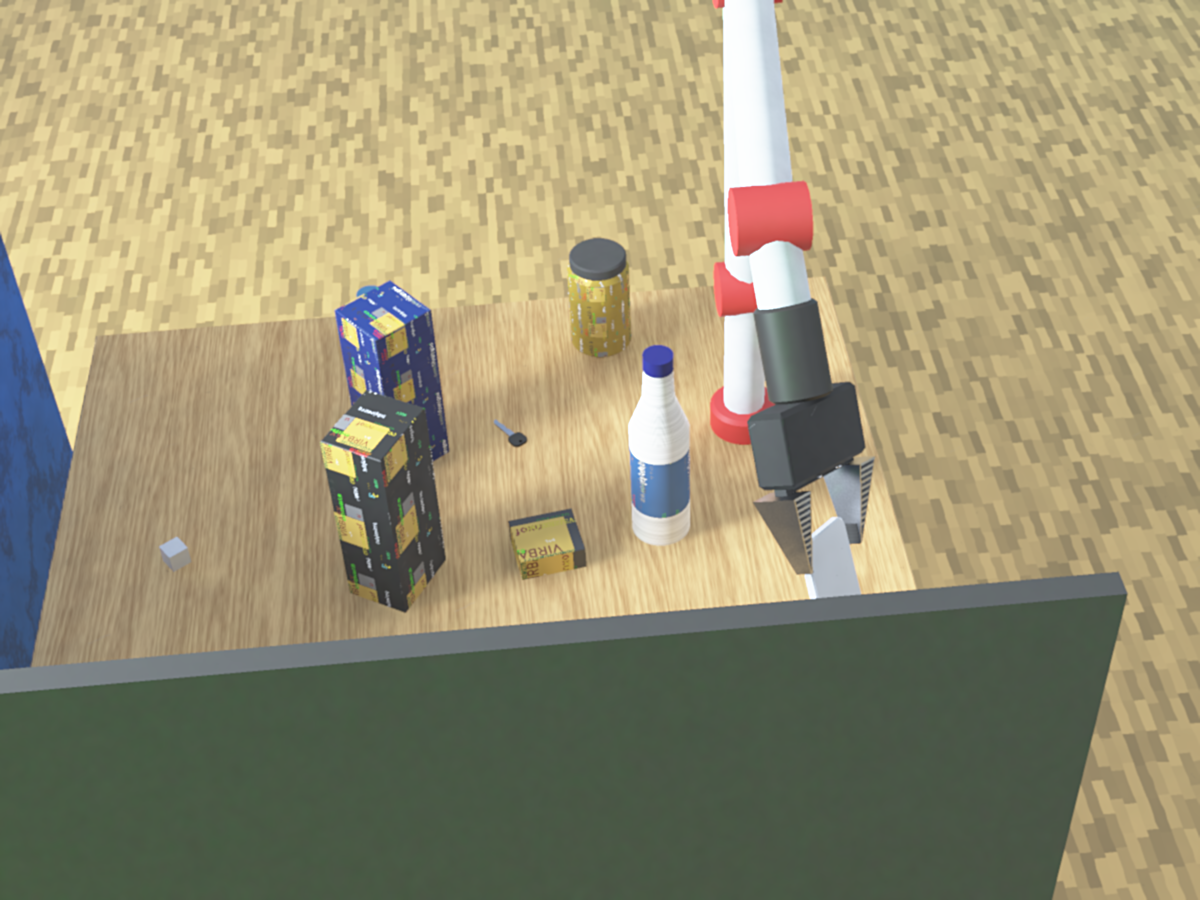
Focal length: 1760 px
estimated depth of the bottle at <659, 455>	1.73 metres
the box at <385, 499> or the jar at <599, 297> farther away	the jar
depth to the key at <513, 437>	1.94 metres
